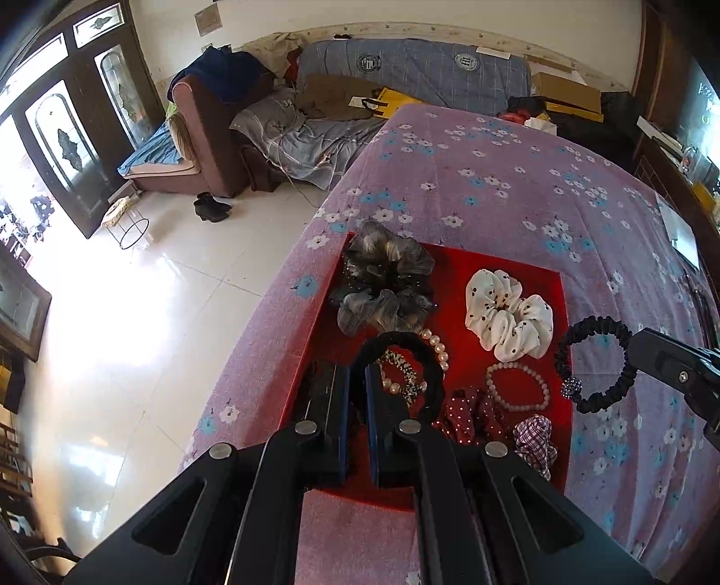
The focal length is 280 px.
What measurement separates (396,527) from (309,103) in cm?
183.5

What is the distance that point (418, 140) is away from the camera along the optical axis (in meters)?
0.447

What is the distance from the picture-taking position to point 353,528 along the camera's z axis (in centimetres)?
16.5

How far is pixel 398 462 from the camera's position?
0.069 meters

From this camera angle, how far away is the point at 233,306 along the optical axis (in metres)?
1.236

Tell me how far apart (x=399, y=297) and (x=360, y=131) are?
4.135 feet

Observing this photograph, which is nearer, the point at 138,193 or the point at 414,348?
the point at 414,348

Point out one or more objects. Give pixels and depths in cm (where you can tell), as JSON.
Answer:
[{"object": "black velvet scrunchie", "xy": [401, 374], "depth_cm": 22.1}, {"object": "white dotted scrunchie", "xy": [509, 315], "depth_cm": 22.7}, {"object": "pink bead bracelet", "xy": [518, 387]}, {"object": "sofa", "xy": [428, 68], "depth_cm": 110.3}, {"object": "red tray", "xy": [454, 277], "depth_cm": 27.5}, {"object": "plaid scrunchie", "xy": [536, 439], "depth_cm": 14.4}]

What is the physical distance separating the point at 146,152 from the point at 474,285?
9.045 ft

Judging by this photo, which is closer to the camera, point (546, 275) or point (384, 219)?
point (546, 275)

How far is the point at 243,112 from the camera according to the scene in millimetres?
1251

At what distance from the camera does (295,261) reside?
12.11 inches

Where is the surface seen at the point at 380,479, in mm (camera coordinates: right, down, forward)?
(6, 50, 67)

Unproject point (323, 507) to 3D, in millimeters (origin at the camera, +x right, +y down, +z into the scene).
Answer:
(-28, 166, 176)

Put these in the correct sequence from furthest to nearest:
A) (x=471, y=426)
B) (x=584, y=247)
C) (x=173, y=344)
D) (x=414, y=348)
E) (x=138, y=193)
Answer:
(x=138, y=193), (x=173, y=344), (x=584, y=247), (x=471, y=426), (x=414, y=348)

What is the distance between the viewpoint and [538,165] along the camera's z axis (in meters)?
0.410

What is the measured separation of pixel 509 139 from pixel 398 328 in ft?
1.770

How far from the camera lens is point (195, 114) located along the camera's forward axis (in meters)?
1.074
